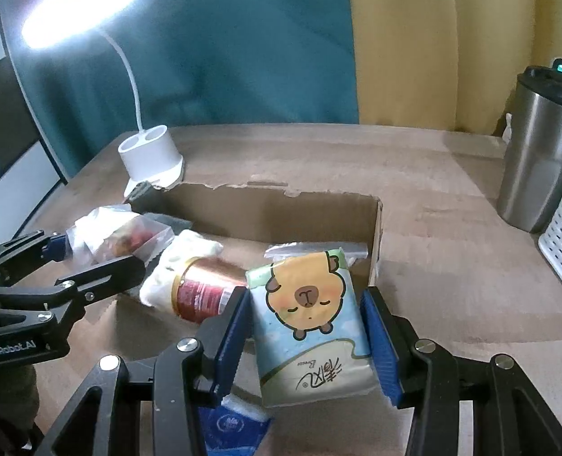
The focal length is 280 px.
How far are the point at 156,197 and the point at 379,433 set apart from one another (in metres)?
0.294

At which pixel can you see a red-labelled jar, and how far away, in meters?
[201,290], 0.187 meters

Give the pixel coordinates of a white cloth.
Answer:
(188, 254)

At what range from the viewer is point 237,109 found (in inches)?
18.96

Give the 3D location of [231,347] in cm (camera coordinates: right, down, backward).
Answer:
(-1.7, 4.1, -8.8)

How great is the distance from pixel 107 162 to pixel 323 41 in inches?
20.02

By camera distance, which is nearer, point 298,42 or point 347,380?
point 347,380

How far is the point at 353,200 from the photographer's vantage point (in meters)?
0.207

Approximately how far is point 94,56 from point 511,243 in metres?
0.806

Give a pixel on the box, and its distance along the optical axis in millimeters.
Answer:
(282, 213), 239 millimeters

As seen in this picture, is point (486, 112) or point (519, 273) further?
point (486, 112)

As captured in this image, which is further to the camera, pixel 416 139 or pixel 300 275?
pixel 416 139

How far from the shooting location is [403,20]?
0.258m

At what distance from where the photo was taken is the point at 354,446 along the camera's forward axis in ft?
0.455

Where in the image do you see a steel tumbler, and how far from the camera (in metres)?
(539, 155), 0.158 metres

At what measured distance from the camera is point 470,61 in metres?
0.269

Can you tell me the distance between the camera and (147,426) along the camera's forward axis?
6.26 inches

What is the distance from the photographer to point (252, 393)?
0.595 ft

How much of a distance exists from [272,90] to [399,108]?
21.2 centimetres

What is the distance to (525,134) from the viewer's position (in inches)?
6.49

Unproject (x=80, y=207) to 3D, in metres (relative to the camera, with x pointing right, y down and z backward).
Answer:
(-0.380, -0.034, -0.421)
